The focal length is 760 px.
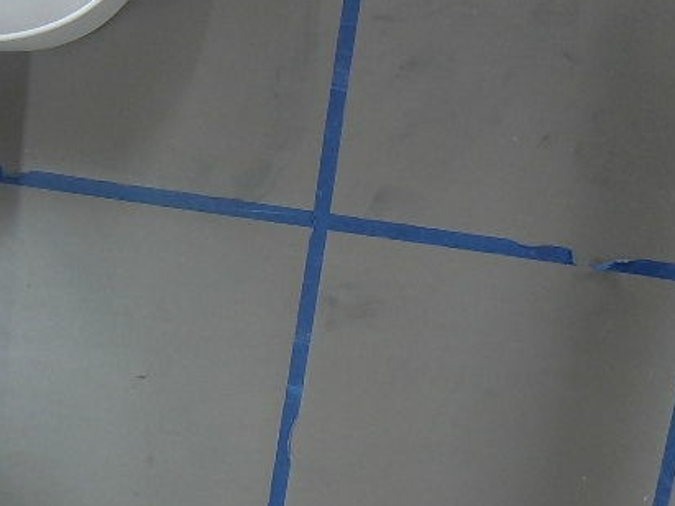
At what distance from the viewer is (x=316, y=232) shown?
0.452 metres

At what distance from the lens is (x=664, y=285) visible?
46.6cm

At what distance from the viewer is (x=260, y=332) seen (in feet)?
1.486

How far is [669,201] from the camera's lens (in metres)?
0.463

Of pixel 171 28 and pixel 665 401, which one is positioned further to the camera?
pixel 665 401

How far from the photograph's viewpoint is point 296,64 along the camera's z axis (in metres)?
0.445

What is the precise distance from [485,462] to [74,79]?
335mm

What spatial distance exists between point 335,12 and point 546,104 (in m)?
0.133

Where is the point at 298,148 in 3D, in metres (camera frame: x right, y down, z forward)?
(-0.023, -0.061, 0.448)

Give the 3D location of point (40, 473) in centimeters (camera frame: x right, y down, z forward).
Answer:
(-18.2, 13.5, 45.0)

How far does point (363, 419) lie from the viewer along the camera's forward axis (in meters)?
0.460

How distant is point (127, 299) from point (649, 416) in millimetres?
326

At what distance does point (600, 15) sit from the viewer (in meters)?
0.454

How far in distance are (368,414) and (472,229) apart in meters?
0.128

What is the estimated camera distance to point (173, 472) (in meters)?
0.455

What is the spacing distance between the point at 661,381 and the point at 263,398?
0.796 feet

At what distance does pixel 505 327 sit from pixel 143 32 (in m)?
0.274

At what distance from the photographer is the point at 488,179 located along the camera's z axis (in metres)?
0.456

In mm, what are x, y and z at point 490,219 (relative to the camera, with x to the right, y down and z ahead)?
(90, -20, 457)
